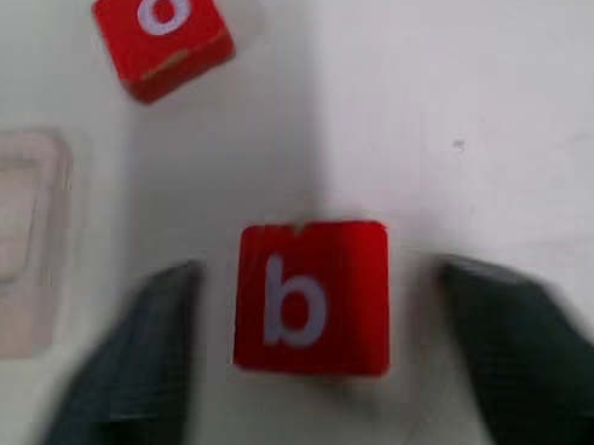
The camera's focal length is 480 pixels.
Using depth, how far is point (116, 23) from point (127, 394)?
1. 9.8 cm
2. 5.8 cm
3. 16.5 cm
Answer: 1
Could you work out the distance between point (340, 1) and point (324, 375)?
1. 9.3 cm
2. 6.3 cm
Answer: 1
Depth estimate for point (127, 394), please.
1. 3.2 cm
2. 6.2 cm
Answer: 2
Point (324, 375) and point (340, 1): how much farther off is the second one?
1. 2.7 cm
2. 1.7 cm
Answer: 1
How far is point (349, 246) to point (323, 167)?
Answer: 2.5 cm
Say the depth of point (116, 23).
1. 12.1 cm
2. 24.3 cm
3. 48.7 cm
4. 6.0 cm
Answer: 1
